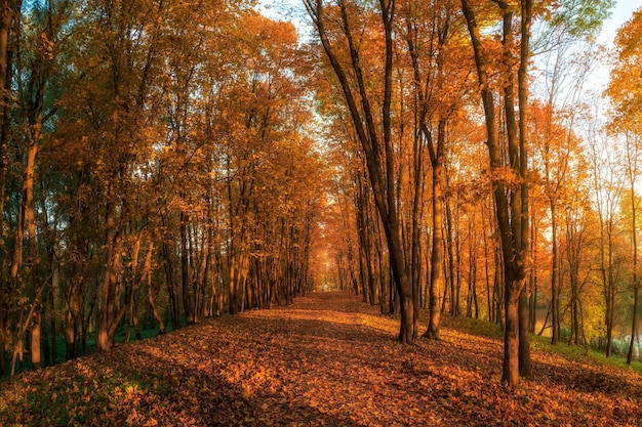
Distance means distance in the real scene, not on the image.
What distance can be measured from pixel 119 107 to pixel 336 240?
128ft

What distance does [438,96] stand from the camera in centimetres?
919

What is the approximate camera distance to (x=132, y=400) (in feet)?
20.0

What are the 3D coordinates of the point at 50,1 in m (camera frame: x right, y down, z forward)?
(-7.64, -6.00, 10.68)

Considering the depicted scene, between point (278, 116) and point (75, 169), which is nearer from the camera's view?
point (75, 169)

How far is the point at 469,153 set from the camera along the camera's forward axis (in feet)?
77.9

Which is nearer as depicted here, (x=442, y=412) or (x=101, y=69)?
(x=442, y=412)

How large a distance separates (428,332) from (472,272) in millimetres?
20981

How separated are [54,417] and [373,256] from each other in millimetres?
26856

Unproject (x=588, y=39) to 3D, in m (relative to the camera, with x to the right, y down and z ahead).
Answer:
(7.98, -5.21, 11.28)

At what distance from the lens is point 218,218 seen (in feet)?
52.6

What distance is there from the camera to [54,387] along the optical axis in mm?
6840

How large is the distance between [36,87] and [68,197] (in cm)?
706

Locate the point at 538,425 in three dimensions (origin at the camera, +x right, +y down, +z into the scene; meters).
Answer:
(3.23, 3.14, 5.60)

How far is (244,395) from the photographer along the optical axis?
646 cm

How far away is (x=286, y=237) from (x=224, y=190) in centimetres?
1333

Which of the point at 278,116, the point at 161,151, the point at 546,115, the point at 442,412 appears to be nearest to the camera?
the point at 442,412

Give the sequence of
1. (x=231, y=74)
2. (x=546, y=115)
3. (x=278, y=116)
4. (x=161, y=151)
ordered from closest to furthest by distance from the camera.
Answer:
(x=161, y=151), (x=231, y=74), (x=546, y=115), (x=278, y=116)

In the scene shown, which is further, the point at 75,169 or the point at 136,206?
the point at 75,169

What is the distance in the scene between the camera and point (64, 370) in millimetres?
8141

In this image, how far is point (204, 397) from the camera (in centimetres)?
642

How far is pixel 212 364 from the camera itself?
8.43 meters

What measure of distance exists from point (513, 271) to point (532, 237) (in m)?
15.4
